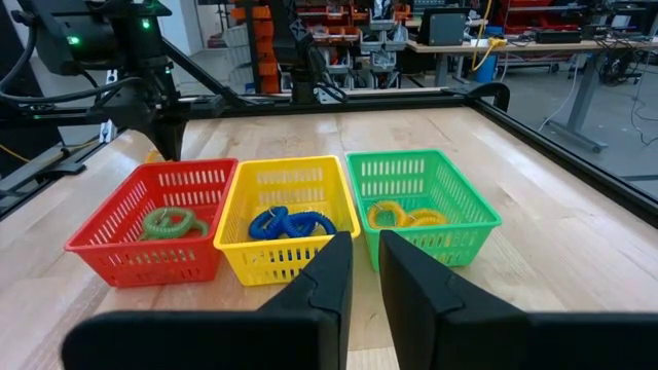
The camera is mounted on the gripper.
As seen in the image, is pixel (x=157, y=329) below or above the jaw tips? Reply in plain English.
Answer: In the image, pixel (x=157, y=329) is below the jaw tips.
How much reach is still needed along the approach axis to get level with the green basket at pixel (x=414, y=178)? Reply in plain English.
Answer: Along the tool axis, the green basket at pixel (x=414, y=178) sits beyond the tool tip by 0.274 m.
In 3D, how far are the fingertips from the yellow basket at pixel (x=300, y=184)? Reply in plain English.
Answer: Measured at the fingertips, my distance to the yellow basket at pixel (x=300, y=184) is 0.276 m.
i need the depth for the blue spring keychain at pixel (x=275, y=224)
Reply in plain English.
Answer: Looking through the camera, the blue spring keychain at pixel (x=275, y=224) is about 0.316 m away.
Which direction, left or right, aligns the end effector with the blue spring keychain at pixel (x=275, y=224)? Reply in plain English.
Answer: In this image, the blue spring keychain at pixel (x=275, y=224) sits on the gripper's left.
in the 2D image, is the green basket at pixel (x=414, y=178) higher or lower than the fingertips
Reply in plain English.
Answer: In the 2D image, the green basket at pixel (x=414, y=178) appears higher than the fingertips.
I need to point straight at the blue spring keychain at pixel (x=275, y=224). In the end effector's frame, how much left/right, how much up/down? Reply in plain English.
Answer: To line the gripper up with the blue spring keychain at pixel (x=275, y=224) in its own frame, it should move 0.065 m left and 0.088 m down.
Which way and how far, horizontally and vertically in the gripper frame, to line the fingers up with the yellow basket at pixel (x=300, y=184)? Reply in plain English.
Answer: The sideways and vertical offset from the gripper's axis to the yellow basket at pixel (x=300, y=184) is 0.047 m left and 0.074 m down.
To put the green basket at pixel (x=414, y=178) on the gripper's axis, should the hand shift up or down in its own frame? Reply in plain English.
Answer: For pointing at the green basket at pixel (x=414, y=178), the required vertical shift in the tool frame is down.
